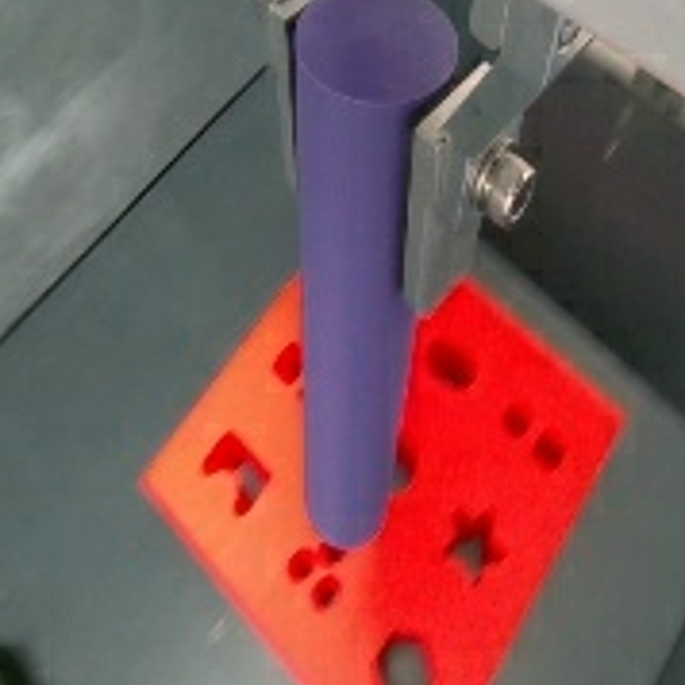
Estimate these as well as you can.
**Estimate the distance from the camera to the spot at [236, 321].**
497 mm

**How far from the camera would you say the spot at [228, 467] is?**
434 mm

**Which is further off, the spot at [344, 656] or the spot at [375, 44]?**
the spot at [344, 656]

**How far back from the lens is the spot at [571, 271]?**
458 mm

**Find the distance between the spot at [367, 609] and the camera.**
364 mm

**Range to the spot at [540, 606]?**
405 mm

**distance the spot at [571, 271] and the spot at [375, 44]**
367 mm

